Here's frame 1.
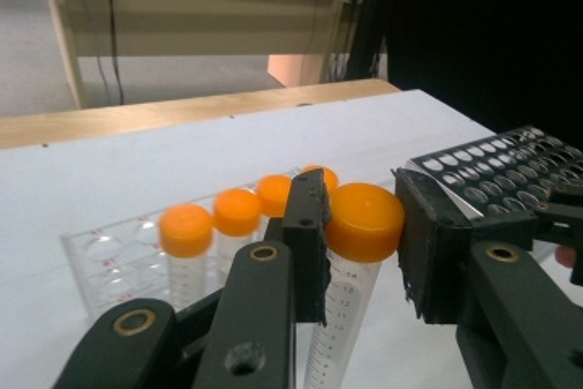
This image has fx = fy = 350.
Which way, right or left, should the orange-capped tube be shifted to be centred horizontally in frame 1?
Right.
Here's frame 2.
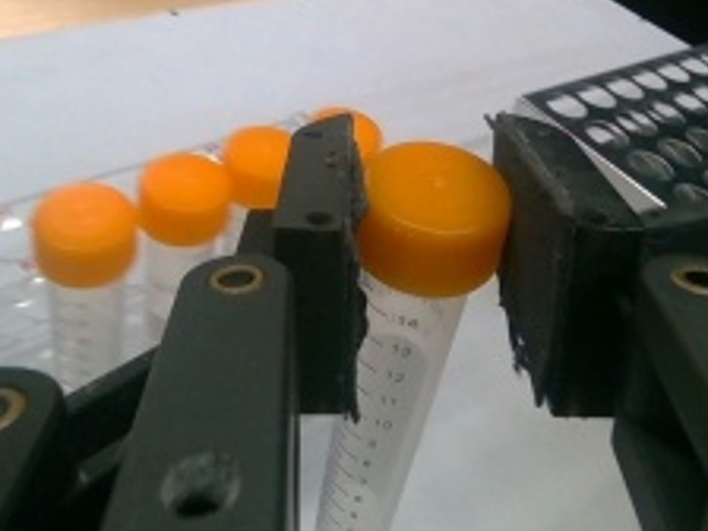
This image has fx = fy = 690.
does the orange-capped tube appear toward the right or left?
Left.
